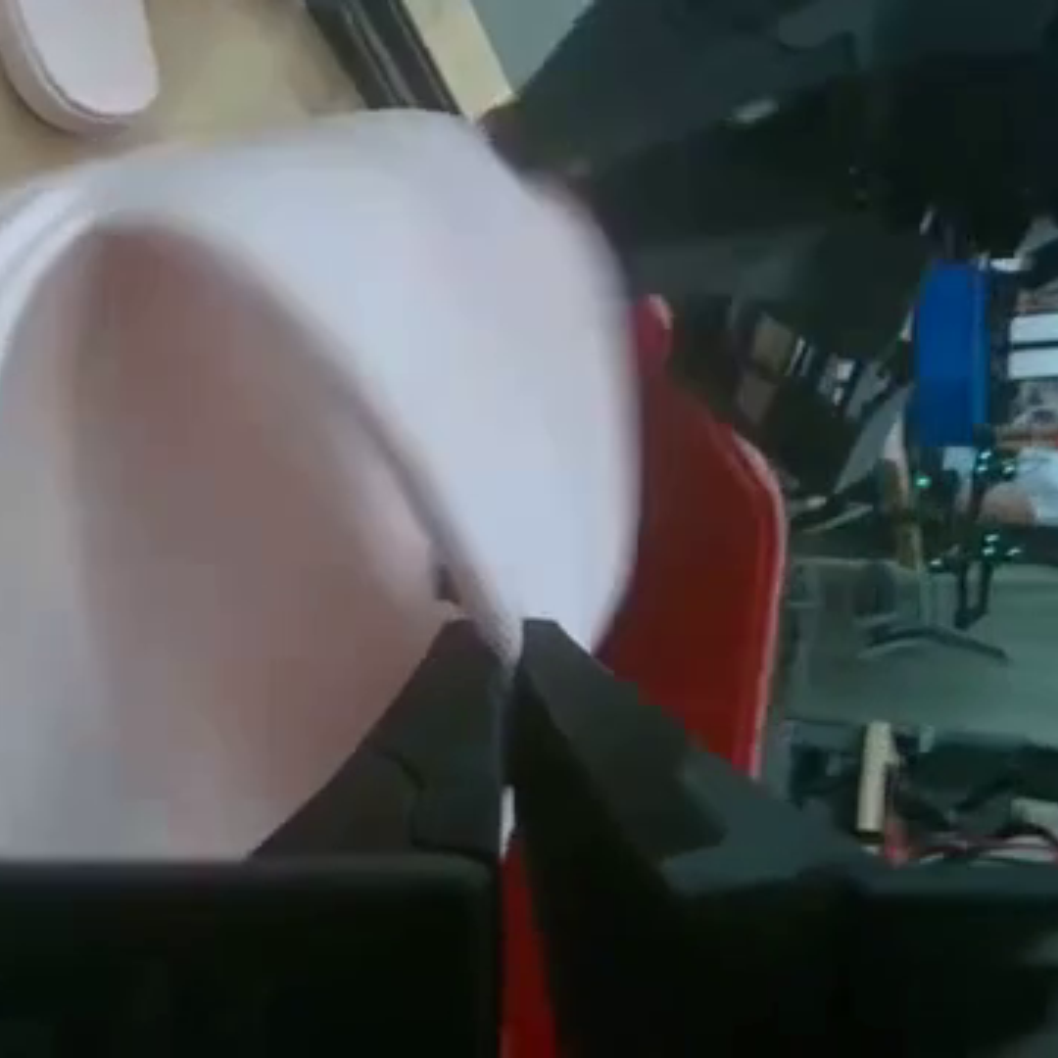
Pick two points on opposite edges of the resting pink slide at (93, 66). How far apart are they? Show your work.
True span ≈ 7.3 cm
Opposite edges: (4, 66), (154, 66)
Span in pixels = 154 - 4 = 150 px
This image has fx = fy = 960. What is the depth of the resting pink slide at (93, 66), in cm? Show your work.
Depth = focal length · true span / span in pixels = 960 · 7.3 / 150 = 46.7 cm
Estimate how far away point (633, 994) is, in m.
0.065
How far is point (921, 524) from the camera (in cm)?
385.6
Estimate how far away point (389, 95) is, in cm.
67.1
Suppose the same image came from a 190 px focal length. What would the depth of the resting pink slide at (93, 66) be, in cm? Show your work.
Depth = focal length · true span / span in pixels = 190 · 7.3 / 150 = 9.2 cm
